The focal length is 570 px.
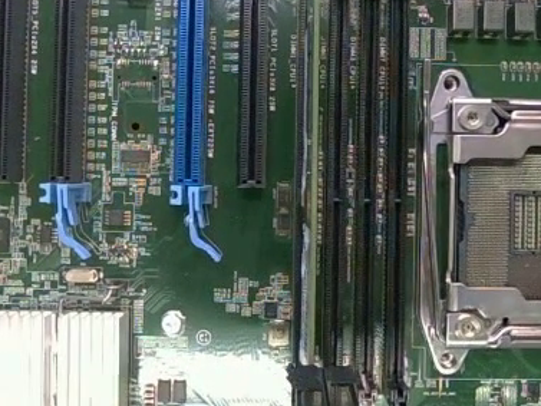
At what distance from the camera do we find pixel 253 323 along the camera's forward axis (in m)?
0.20

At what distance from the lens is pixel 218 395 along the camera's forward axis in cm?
19.6

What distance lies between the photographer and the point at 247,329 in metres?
0.20

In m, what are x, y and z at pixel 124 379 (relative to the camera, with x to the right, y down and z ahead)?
(-0.048, 0.058, 0.192)

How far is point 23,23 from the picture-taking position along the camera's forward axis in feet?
0.63

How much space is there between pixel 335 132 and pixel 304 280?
51mm

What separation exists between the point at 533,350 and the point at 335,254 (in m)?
0.08

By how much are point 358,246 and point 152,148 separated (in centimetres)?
7.7

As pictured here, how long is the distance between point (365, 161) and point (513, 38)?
0.07 metres

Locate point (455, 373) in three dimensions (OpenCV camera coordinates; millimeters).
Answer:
(64, 59, 195)

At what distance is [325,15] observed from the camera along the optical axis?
0.627 ft

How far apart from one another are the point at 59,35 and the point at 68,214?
61 mm

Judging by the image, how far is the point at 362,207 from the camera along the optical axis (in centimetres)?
19.2

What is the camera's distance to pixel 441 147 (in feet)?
0.62

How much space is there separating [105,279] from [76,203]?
27 millimetres

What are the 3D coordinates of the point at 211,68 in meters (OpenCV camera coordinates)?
(-0.020, -0.046, 0.193)

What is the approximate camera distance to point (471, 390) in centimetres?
19.5

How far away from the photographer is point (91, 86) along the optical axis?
195 millimetres
